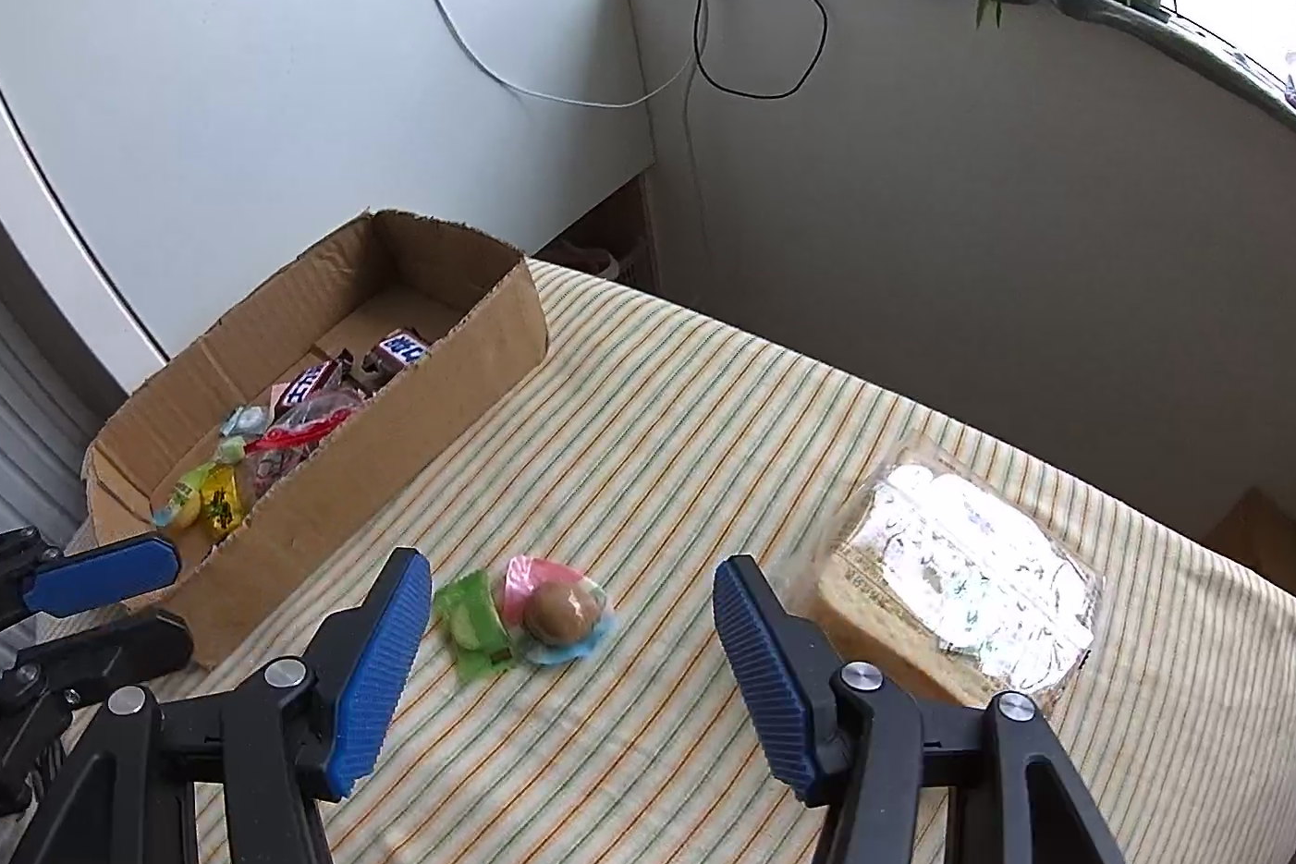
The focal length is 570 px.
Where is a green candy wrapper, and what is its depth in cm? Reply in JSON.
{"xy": [468, 611], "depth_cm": 21.9}
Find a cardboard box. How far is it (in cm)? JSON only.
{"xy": [380, 273], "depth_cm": 38.4}
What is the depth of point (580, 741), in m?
0.18
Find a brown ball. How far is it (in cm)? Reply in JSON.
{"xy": [560, 615], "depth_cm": 20.2}
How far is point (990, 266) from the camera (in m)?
0.47
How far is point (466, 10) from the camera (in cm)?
41.8
